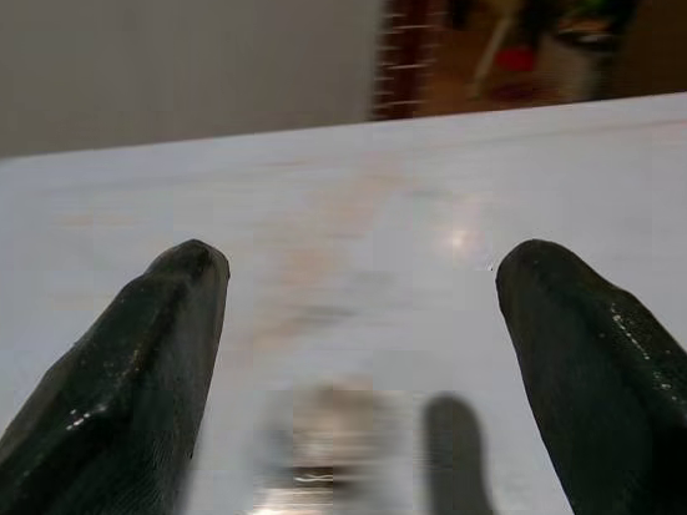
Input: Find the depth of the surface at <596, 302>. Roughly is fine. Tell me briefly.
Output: Around 7 centimetres.
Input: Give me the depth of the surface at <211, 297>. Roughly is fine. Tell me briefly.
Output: 9 centimetres from the camera.
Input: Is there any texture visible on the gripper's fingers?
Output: Yes, their inner faces have fine ridges.
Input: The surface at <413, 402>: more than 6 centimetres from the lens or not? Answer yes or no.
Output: Yes.
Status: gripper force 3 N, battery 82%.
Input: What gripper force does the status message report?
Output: 3 N
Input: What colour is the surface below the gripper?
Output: It is white, or a very pale grey.
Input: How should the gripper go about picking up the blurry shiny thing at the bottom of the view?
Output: Lower slowly with the fingers open on either side of it, then close gently.
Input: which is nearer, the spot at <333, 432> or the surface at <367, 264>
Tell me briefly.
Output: The spot at <333, 432> is closest.
